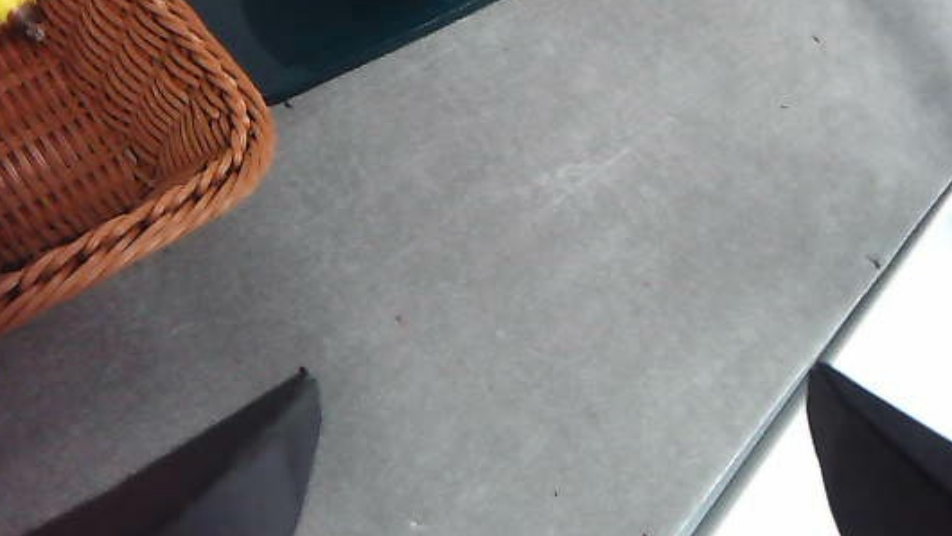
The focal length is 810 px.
> Gripper-to-yellow banana alignment offset, please. No need to be exact. Spell it out.
twenty centimetres left and three centimetres up
> I need to line up with the basket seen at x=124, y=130. How far sideways? No need to be exact. Spell it out.
seventeen centimetres left
> tcp to the basket along the approach axis, how far
No need to be exact. Spell it out.
twenty centimetres
> How far must I push the gripper forward so the fingertips line up with the yellow banana? No need to be exact. Spell it out.
nineteen centimetres
